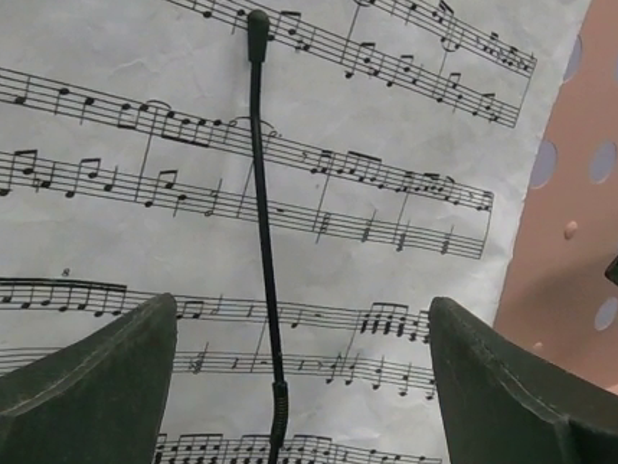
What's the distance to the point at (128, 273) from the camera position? Looks like 0.146m.
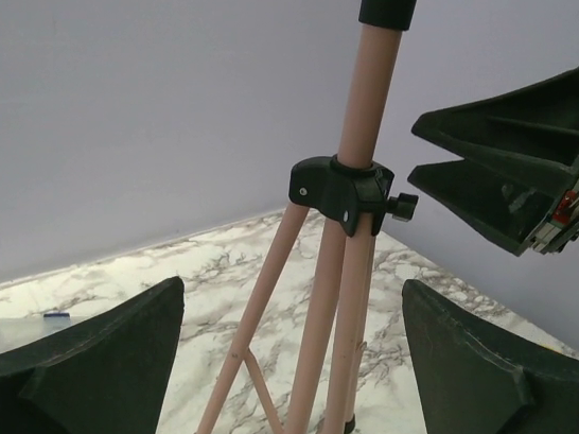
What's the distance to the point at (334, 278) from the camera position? Looks like 0.255m.
